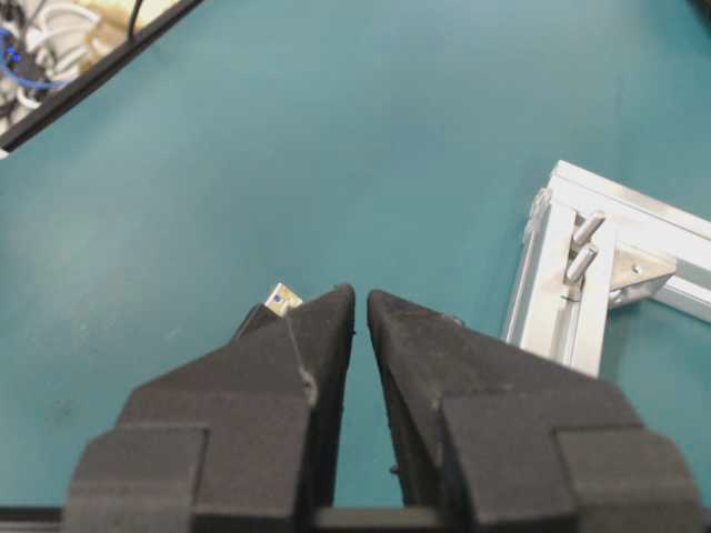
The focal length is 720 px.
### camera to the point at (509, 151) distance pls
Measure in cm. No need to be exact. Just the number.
33

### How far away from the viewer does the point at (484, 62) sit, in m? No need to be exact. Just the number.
0.36

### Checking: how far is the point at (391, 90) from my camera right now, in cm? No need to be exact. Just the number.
34

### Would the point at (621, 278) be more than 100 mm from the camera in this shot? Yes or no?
Yes.

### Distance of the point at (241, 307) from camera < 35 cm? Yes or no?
Yes.

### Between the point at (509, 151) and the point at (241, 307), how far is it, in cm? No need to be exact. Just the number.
14

